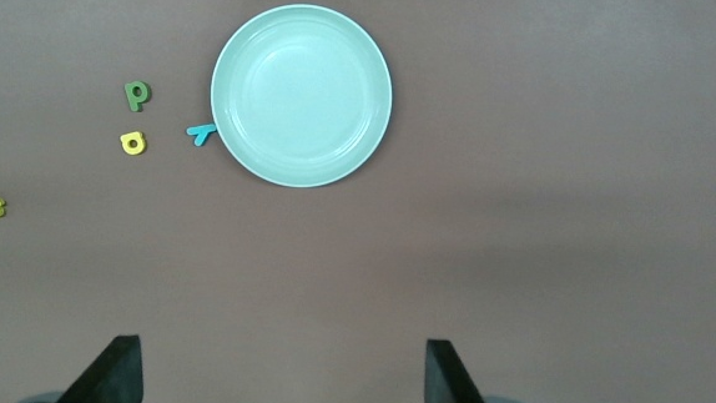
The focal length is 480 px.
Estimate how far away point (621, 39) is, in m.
0.54
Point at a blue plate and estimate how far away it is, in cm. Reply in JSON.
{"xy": [301, 84], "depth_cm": 54.5}
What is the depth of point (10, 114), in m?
0.56
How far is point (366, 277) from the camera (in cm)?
59.5
